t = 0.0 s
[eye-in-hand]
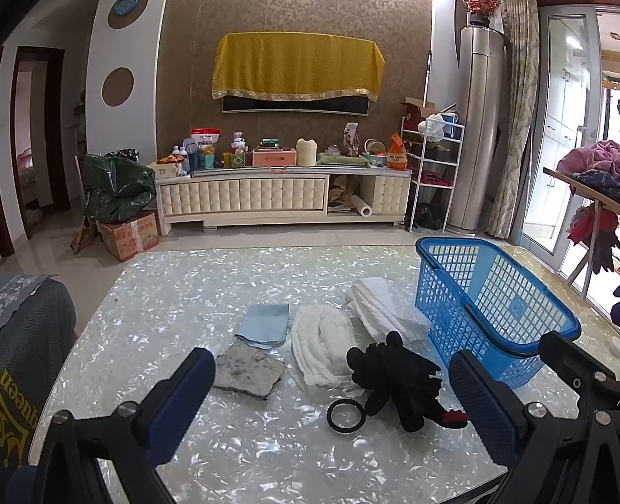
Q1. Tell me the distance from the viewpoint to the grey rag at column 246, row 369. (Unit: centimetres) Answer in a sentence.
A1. Along the camera's viewing axis, the grey rag at column 246, row 369 is 33.6 cm out.

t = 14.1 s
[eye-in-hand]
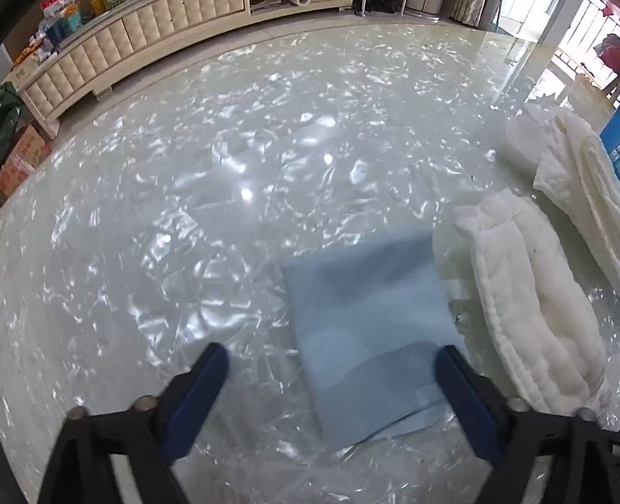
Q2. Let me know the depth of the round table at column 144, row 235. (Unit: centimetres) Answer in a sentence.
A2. The distance between the lens and the round table at column 144, row 235 is 13.6 cm.

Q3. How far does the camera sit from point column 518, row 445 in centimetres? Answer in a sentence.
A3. Seen from the camera, point column 518, row 445 lies at a depth of 4.1 cm.

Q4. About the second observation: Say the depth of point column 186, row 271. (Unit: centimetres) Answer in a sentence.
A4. Seen from the camera, point column 186, row 271 lies at a depth of 12.8 cm.

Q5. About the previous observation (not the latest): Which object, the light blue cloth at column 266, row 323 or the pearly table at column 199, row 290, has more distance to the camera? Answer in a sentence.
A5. Comparing the pearly table at column 199, row 290 and the light blue cloth at column 266, row 323, the more distant object is the pearly table.

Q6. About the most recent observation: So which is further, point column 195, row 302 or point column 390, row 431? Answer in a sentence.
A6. In terms of distance to the camera, between point column 195, row 302 and point column 390, row 431 the larger belongs to point column 195, row 302.

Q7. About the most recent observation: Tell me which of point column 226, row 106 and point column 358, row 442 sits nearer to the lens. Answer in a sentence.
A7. Looking at point column 226, row 106 and point column 358, row 442, what sits nearer the lens is point column 358, row 442.

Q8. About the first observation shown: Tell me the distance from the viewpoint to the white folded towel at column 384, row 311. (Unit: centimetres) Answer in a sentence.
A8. The range from the camera to the white folded towel at column 384, row 311 is 37.9 cm.

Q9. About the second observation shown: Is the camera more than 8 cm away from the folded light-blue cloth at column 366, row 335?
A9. yep

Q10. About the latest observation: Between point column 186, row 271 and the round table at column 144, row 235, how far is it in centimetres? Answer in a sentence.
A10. A straight line from the round table at column 144, row 235 to point column 186, row 271 would be 3.8 cm long.

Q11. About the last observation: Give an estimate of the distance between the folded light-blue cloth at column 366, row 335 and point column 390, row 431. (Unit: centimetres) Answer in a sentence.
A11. The actual distance between the folded light-blue cloth at column 366, row 335 and point column 390, row 431 is close to 4.6 cm.

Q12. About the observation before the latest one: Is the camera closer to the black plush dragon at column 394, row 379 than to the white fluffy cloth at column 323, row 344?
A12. yep

